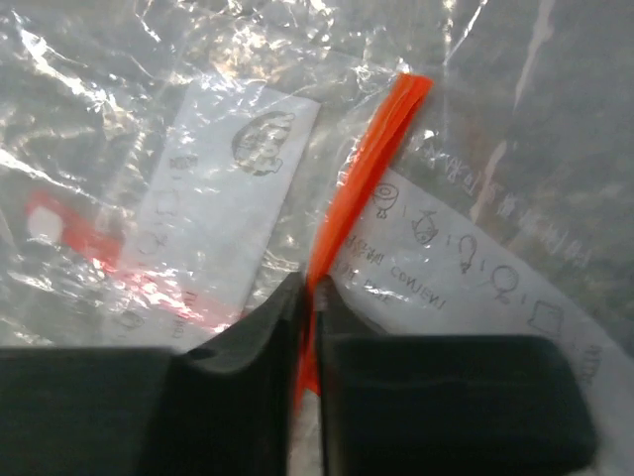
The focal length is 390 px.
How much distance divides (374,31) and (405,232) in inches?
2.92

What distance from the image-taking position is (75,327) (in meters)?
0.168

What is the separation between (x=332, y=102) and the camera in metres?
0.145

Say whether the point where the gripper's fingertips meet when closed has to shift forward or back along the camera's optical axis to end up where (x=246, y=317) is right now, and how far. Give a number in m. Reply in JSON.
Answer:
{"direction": "back", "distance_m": 0.050}

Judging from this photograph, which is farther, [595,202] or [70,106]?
[70,106]

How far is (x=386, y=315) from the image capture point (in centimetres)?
14.9

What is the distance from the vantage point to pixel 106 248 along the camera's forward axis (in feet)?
0.533

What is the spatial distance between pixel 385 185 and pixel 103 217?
0.117 meters

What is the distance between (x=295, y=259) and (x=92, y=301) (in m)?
0.092

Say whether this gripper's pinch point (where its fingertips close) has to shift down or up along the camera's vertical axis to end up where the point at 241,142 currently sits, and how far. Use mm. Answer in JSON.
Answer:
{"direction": "up", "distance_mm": 53}

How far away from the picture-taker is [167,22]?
150 millimetres

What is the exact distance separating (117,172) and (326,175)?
0.086 m

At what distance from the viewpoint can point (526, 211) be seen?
140 millimetres

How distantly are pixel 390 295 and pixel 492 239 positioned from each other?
4.3 cm

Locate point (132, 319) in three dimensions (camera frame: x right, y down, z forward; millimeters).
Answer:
(-82, 36, 165)

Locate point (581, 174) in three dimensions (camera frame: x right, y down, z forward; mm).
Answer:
(91, -22, 136)

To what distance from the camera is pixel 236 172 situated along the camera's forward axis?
0.499 ft

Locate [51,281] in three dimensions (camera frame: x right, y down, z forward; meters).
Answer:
(-0.119, 0.020, 0.168)

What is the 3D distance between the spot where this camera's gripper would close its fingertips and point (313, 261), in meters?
0.007

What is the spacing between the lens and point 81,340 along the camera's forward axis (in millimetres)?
169

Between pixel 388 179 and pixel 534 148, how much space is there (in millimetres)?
52

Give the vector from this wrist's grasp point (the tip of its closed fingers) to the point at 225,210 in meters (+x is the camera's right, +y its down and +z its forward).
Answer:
(-0.036, -0.027, 0.005)

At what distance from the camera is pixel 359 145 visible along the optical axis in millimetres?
145

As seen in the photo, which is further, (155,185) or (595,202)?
(155,185)
